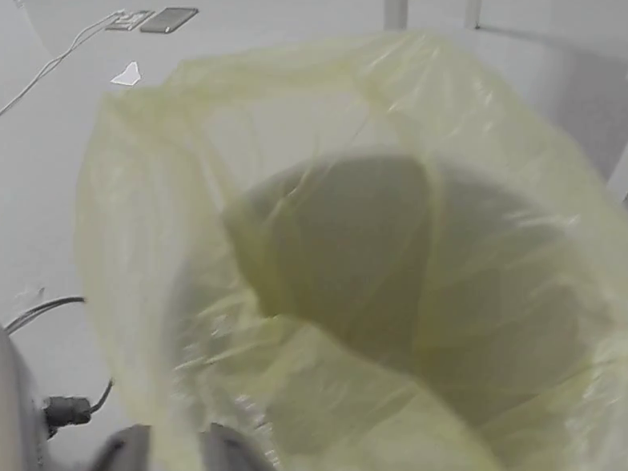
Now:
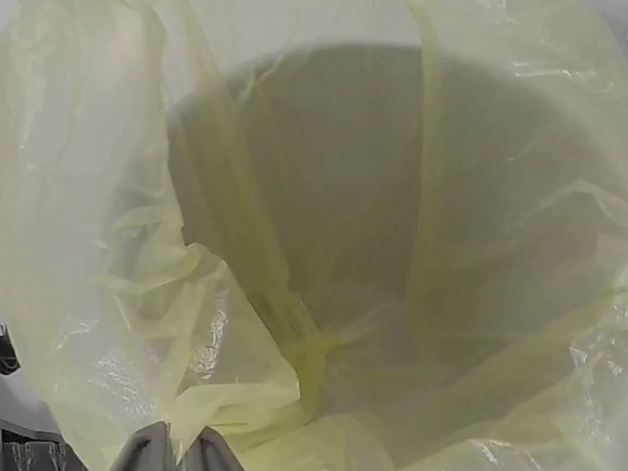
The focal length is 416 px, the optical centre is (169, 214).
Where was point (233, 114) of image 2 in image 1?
[262, 234]
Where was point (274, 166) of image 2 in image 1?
[297, 272]
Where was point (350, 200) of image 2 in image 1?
[364, 296]
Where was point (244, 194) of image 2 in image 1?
[271, 297]
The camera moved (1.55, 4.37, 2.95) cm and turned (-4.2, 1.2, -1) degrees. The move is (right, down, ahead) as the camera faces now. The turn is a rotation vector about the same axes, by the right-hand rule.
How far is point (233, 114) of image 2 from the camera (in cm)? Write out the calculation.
Same point in image 1: (262, 234)
Lens distortion: small
Corrected for the turn = (262, 234) rotated by (4.2, -1.2, 1) degrees = (253, 205)
Shift in y = 205 - 114 = 91 px
Pixels from centre = 205 - 214 = -9 px
Depth = (focal length · move down - pixels from centre · move ahead) / shift = (416 · 4.37 - (-9) · 2.95) / 91 = (1817.92 - (-26.55)) / 91 = 1844.47 / 91 = 20.3 cm
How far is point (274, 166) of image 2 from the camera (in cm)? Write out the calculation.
Same point in image 1: (297, 272)
Lens distortion: small
Corrected for the turn = (297, 272) rotated by (4.2, -1.2, 1) degrees = (286, 243)
Shift in y = 243 - 166 = 77 px
Pixels from centre = 243 - 214 = 29 px
Depth = (focal length · move down - pixels from centre · move ahead) / shift = (416 · 4.37 - 29 · 2.95) / 77 = (1817.92 - 85.55) / 77 = 1732.37 / 77 = 22.5 cm
